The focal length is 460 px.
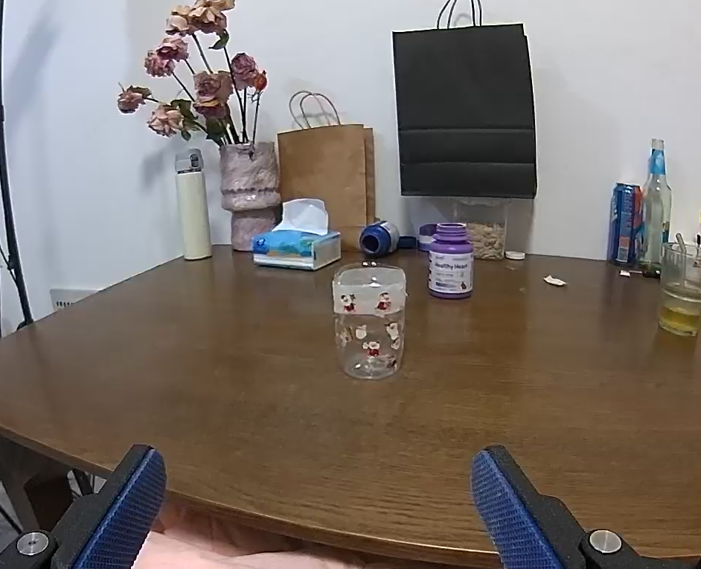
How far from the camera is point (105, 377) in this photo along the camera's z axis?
0.421 meters

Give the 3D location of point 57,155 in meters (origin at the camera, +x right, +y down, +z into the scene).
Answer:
(-0.930, -0.441, 1.217)

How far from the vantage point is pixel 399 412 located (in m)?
0.359

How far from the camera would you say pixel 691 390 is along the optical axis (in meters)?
0.353

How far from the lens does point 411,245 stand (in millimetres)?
966

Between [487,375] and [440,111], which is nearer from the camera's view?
[487,375]

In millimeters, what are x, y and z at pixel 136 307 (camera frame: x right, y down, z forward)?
(-325, 31, 643)

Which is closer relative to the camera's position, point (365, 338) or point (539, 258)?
point (365, 338)

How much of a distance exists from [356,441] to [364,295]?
124 mm

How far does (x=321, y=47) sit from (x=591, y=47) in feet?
1.916

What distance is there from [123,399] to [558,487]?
0.370 metres

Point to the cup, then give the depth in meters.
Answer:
[368,319], 0.391 meters

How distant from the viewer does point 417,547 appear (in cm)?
22.1

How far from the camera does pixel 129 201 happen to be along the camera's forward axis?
3.883 feet

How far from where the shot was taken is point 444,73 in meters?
0.765

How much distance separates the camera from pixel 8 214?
904mm

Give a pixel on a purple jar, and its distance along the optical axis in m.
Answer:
(450, 271), 0.621 m

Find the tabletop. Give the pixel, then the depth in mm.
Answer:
[512,414], 346 mm

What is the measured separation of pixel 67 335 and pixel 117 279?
0.812 metres

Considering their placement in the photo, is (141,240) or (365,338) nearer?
(365,338)
